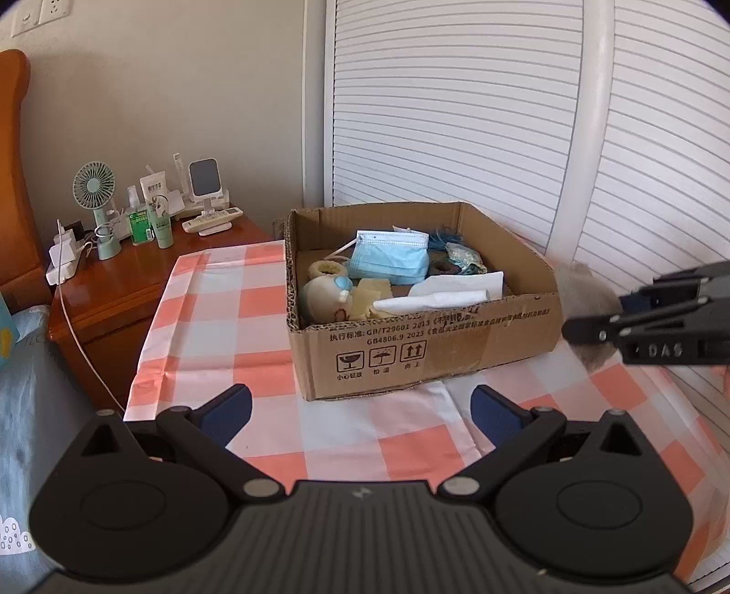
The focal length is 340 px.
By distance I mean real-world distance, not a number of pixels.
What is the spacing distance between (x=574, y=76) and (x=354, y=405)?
0.57 metres

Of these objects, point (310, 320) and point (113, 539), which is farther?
point (310, 320)

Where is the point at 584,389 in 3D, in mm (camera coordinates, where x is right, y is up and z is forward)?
(218, -81, 273)

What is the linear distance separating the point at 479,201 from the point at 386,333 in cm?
50.3

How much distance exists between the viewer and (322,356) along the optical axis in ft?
0.78

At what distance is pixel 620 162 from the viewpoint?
34.5 centimetres

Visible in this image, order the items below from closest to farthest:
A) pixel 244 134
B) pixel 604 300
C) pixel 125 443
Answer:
pixel 125 443, pixel 604 300, pixel 244 134

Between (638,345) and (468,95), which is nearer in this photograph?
(638,345)

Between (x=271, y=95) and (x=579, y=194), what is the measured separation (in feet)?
2.75

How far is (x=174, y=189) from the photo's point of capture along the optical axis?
2.582ft

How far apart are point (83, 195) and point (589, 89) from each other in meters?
0.93

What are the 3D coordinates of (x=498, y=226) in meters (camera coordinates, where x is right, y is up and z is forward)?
(0.170, 0.098, 0.389)

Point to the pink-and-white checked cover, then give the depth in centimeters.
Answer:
(219, 320), 34.8 centimeters

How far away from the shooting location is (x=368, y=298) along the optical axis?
0.30 metres

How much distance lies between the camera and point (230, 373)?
0.29 meters

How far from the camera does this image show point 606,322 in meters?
0.17

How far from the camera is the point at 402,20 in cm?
56.7

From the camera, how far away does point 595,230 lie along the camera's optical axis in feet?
1.38
